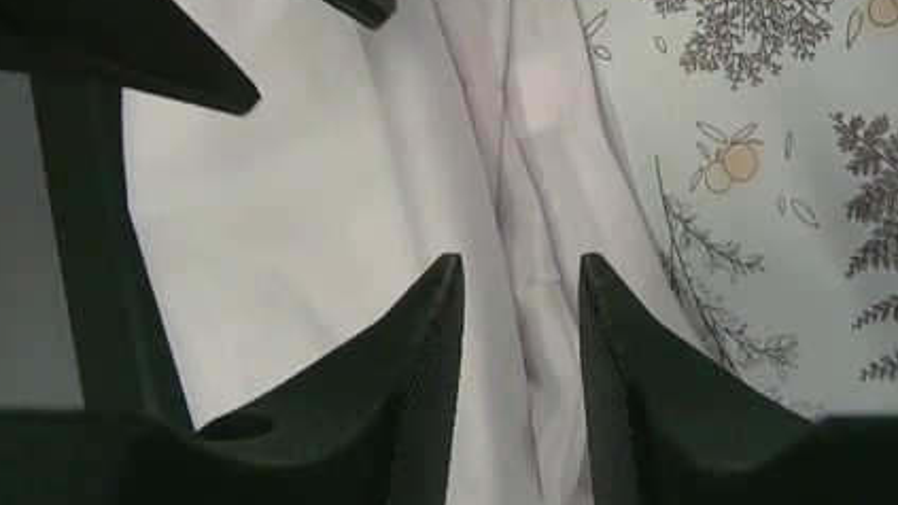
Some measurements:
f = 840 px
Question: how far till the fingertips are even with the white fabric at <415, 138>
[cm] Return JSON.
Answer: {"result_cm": 8.9}

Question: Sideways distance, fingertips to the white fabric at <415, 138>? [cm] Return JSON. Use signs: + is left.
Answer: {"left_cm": 3.3}

